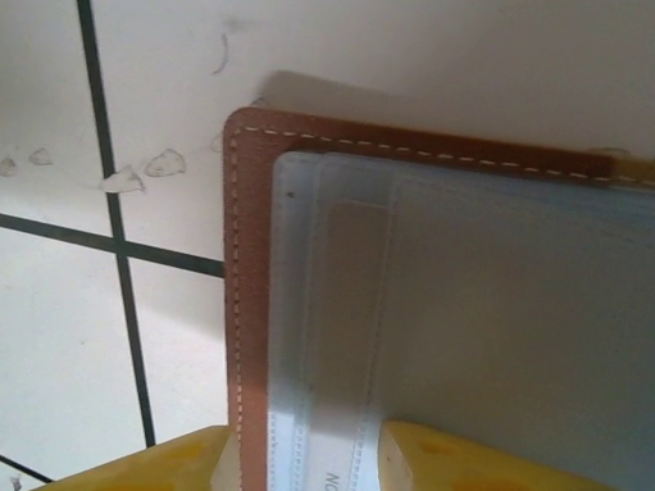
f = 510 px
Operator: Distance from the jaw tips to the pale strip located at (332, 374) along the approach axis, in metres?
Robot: 0.007 metres
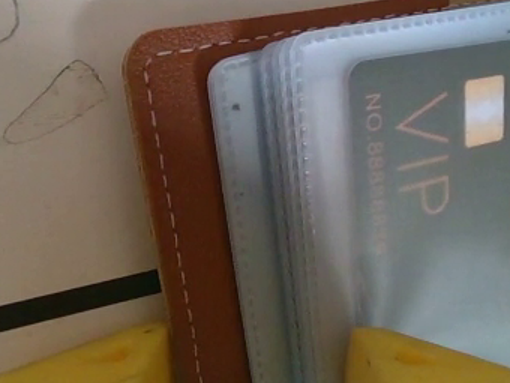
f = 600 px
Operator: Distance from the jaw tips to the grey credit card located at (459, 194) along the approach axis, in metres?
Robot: 0.011 metres
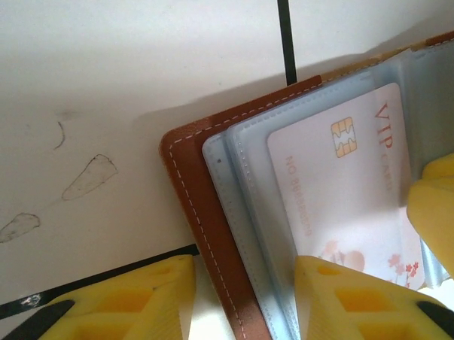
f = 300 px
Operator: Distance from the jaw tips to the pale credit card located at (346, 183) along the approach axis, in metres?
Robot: 0.015 metres
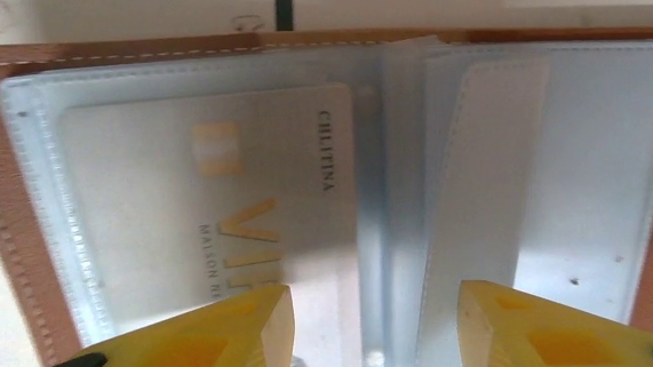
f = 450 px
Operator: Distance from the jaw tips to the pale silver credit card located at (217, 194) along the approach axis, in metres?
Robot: 0.013 metres
